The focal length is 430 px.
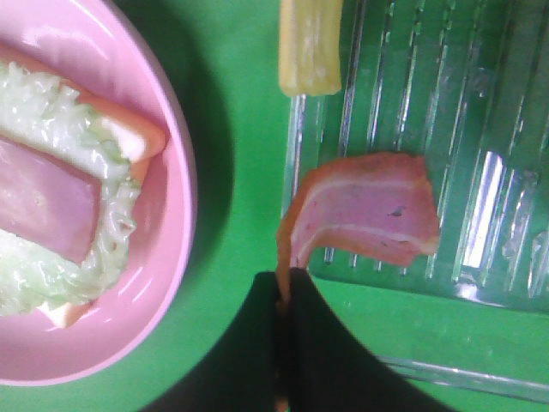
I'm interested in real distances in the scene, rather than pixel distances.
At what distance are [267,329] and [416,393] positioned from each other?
3.2 cm

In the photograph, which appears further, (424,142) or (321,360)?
(424,142)

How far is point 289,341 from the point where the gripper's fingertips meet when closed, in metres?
0.021

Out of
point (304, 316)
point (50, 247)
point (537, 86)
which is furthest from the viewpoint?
point (50, 247)

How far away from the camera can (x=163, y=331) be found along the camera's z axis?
0.225 m

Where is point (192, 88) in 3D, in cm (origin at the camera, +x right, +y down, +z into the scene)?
(-3.6, -4.5, 18.9)

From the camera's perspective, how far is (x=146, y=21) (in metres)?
0.184

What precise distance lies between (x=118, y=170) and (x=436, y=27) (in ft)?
0.450

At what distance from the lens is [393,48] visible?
171 millimetres

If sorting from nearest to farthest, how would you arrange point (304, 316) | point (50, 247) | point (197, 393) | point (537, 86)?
1. point (197, 393)
2. point (304, 316)
3. point (537, 86)
4. point (50, 247)

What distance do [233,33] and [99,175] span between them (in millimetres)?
81

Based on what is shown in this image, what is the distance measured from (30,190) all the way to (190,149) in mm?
71

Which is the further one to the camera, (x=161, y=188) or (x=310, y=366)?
(x=161, y=188)

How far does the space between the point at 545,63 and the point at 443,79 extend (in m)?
0.036

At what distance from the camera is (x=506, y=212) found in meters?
0.179

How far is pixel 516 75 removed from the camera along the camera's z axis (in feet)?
0.544

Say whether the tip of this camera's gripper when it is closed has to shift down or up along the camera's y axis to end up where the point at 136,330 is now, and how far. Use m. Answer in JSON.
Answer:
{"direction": "down", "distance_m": 0.032}

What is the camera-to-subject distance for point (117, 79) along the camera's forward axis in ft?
0.599

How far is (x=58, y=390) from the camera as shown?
24.8cm

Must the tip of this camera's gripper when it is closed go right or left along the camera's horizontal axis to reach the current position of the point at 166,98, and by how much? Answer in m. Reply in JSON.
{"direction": "left", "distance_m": 0.040}

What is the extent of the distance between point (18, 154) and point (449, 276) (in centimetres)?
19.0

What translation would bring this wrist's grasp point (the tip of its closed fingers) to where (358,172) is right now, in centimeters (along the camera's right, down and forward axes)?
(3.4, -3.8, 5.5)

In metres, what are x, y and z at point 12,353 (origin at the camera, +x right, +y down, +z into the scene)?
(-0.132, 0.082, 0.218)

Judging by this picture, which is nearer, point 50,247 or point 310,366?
point 310,366

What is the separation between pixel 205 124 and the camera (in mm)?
192

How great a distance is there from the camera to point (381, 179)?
0.578ft

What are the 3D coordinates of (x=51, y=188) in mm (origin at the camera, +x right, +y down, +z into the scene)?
(-91, -1, 178)
